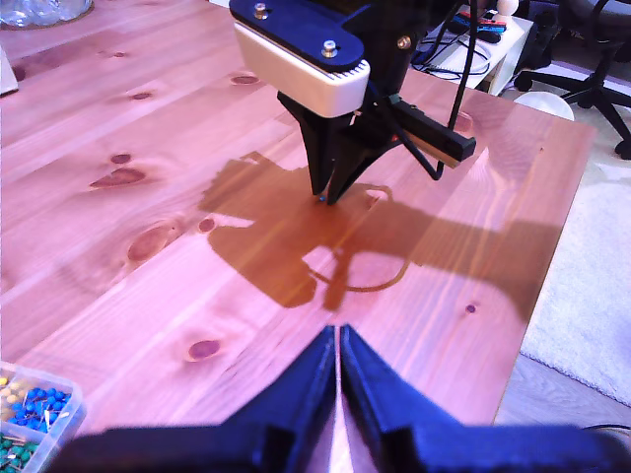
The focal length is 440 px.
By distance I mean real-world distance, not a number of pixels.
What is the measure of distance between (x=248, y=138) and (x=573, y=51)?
2498 millimetres

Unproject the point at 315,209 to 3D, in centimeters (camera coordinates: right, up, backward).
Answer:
(-0.5, 2.5, -34.3)

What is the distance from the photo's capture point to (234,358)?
248 mm

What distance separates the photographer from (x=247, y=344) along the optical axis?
10.02 inches

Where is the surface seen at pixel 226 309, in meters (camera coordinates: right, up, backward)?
(-0.058, -0.041, -0.270)

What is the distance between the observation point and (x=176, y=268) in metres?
0.290

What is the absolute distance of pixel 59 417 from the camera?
20.8 cm

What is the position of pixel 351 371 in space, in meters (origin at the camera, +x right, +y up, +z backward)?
(0.007, -0.030, -0.102)

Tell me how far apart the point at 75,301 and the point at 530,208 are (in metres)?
0.337

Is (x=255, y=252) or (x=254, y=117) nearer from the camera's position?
(x=255, y=252)

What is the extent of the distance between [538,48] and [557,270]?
4.601 feet

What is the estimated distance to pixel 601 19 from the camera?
1526 mm

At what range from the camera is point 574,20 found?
5.438 ft

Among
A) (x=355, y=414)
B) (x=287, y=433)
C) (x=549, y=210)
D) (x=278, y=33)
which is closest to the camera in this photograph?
(x=287, y=433)

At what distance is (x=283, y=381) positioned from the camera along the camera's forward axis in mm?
96

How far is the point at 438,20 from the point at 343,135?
0.083 m

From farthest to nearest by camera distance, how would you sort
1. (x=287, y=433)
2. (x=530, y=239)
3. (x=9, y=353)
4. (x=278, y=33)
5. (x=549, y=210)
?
(x=549, y=210), (x=530, y=239), (x=9, y=353), (x=278, y=33), (x=287, y=433)

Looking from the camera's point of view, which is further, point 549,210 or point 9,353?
point 549,210

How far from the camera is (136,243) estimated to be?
0.992 ft

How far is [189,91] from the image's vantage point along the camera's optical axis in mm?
457

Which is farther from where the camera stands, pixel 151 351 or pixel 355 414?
pixel 151 351

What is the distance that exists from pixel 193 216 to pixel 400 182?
170 millimetres

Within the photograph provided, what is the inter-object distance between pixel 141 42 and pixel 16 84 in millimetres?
155
